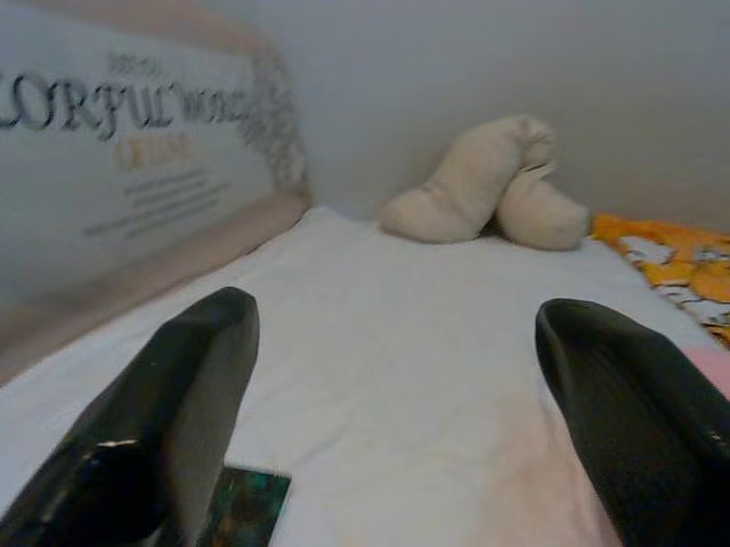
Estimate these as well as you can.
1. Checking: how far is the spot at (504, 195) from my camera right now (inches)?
39.3
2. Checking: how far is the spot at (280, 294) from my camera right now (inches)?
27.8
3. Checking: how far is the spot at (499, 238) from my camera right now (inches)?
40.1
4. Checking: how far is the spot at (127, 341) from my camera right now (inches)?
21.6
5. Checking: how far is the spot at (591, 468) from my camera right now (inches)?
3.2
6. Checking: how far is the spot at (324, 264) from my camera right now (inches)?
32.6
